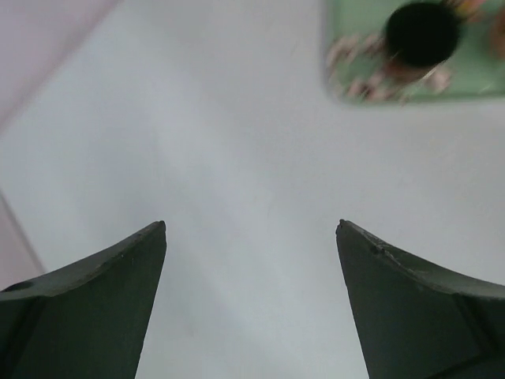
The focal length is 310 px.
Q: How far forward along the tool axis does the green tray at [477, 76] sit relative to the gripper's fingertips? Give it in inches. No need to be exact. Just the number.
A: 9
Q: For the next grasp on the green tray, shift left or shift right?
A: right
